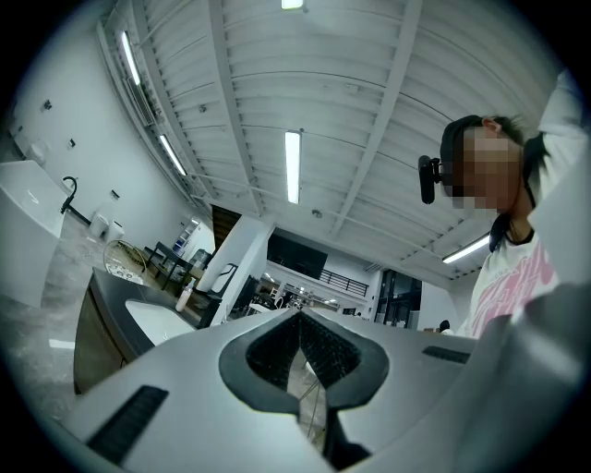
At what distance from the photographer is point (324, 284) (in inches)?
215.23

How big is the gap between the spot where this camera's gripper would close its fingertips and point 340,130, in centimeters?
183.0

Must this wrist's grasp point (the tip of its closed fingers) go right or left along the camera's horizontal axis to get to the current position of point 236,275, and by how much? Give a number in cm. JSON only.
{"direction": "left", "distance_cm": 122.9}

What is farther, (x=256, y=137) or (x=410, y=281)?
(x=410, y=281)

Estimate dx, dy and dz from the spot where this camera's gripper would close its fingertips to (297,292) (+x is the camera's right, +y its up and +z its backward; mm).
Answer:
(33, -2237, -5601)

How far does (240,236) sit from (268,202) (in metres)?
1.164

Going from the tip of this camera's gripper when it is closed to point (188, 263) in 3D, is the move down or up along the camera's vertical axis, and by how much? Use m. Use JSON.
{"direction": "down", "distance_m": 0.494}

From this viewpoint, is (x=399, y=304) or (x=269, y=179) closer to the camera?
(x=269, y=179)

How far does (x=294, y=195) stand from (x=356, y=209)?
1.089 metres

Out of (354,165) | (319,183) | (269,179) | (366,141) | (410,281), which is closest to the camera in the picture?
(366,141)

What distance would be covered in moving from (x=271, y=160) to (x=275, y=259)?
403.7cm

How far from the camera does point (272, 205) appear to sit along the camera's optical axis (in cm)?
315.6

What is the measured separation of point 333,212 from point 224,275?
2.857 meters

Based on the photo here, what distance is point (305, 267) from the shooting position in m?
5.376

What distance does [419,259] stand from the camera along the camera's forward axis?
2478 millimetres

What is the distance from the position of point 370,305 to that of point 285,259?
13.704ft

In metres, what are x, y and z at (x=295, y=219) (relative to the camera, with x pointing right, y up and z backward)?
(-0.021, 0.458, -3.267)

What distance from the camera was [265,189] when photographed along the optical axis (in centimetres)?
278.5

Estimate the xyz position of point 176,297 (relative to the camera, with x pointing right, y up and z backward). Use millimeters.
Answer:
(-2638, -1305, -2366)

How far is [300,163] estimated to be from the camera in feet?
5.347

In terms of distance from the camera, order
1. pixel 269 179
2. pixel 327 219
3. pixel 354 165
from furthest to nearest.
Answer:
pixel 327 219
pixel 269 179
pixel 354 165

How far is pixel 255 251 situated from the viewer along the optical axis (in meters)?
2.910

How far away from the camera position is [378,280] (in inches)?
221.95

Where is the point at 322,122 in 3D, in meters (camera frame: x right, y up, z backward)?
(0.296, 1.334, -1.309)

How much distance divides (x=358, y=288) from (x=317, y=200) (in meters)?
4.668

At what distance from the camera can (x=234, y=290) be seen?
2522 millimetres

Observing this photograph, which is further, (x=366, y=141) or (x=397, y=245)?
(x=397, y=245)
